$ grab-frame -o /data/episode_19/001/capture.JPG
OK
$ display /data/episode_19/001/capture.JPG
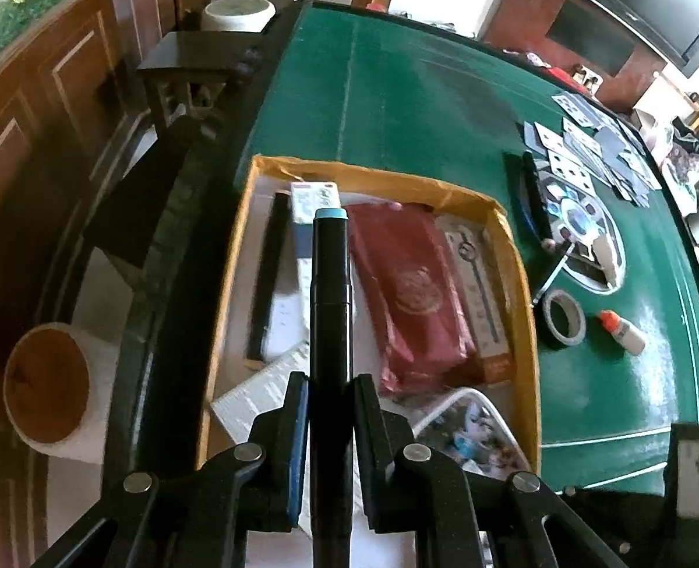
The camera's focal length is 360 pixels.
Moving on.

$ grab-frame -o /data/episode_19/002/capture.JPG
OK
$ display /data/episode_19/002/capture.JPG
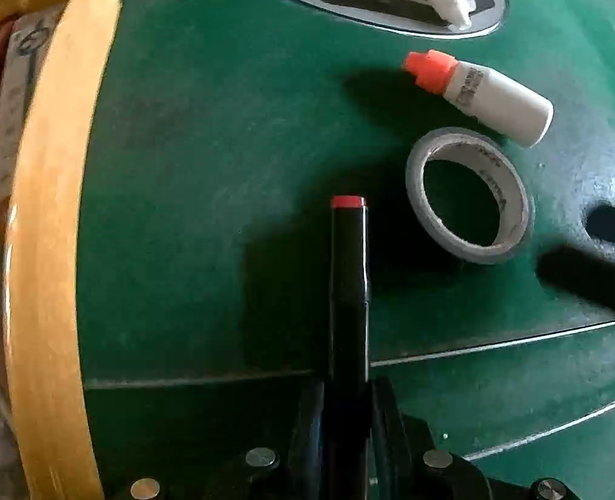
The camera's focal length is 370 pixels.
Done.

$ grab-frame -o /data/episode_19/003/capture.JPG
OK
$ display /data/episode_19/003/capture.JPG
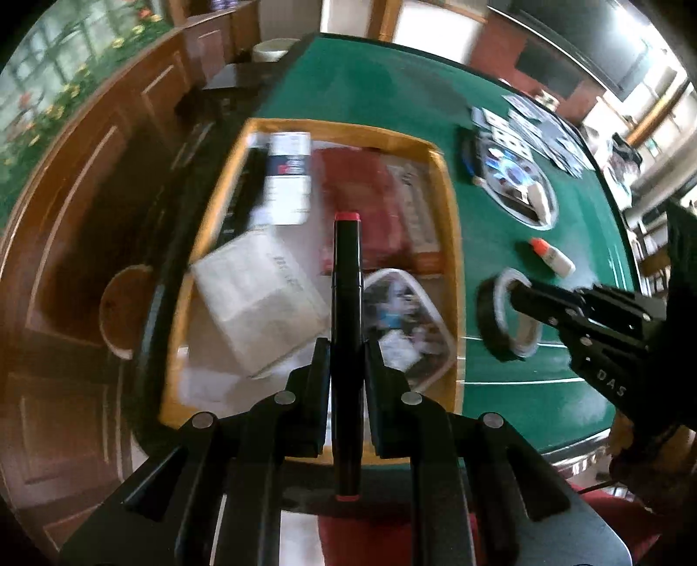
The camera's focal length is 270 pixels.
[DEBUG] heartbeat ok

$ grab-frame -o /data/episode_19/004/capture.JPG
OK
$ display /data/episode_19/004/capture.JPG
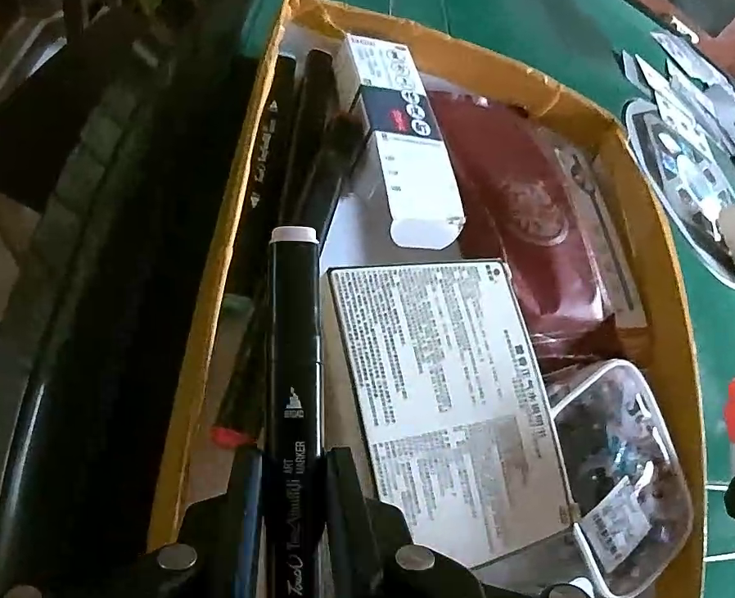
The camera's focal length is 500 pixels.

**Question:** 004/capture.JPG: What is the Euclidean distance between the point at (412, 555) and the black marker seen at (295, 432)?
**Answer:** Around 0.045 m.

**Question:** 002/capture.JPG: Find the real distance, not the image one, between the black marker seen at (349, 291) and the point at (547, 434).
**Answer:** The distance is about 0.123 m.

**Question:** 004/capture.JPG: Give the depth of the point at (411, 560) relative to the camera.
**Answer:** Around 0.077 m.

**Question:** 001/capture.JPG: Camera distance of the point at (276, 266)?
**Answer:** 0.267 m, roughly.

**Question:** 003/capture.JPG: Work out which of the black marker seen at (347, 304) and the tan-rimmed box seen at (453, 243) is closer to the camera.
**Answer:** The closer one is the black marker.

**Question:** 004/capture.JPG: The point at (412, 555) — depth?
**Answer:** It's 0.078 m away.

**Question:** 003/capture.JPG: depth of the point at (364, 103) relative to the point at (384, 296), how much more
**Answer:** That's about 0.139 m.

